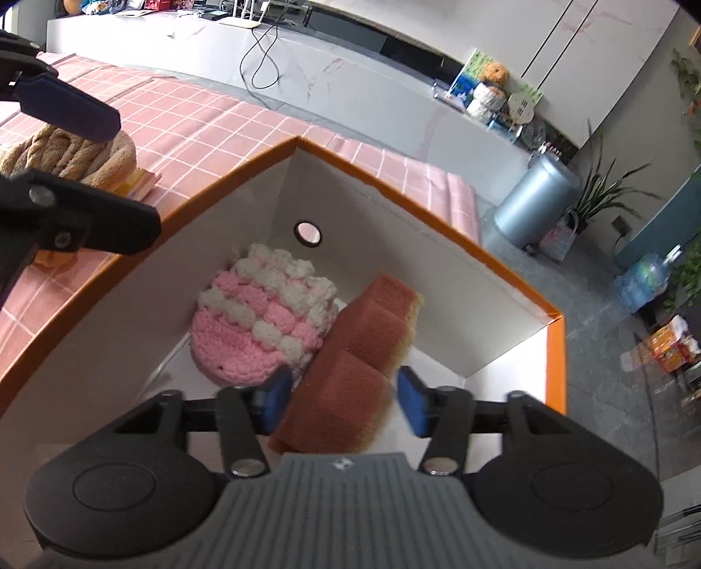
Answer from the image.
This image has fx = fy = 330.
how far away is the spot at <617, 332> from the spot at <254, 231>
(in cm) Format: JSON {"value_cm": 193.5}
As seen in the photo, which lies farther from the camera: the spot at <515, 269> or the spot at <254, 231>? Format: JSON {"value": "spot at <515, 269>"}
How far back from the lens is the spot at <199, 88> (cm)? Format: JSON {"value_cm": 40.8}
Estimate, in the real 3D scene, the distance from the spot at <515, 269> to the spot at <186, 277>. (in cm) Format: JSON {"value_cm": 131.3}
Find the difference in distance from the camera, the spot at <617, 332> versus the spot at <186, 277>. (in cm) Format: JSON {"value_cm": 117.3}
